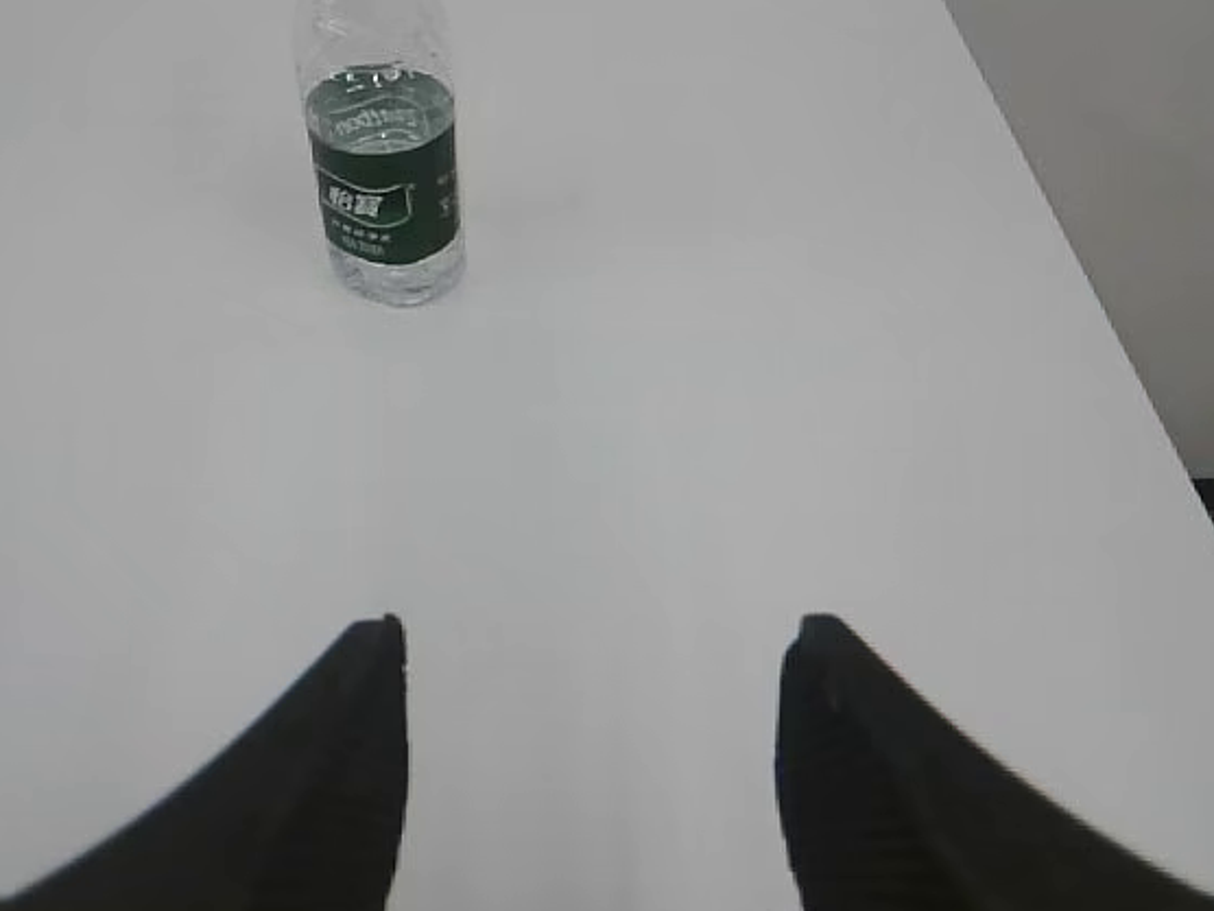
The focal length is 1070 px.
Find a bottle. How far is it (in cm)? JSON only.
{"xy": [370, 20], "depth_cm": 38.8}
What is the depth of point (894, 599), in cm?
39.2
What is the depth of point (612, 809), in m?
0.34
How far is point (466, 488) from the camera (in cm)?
41.0
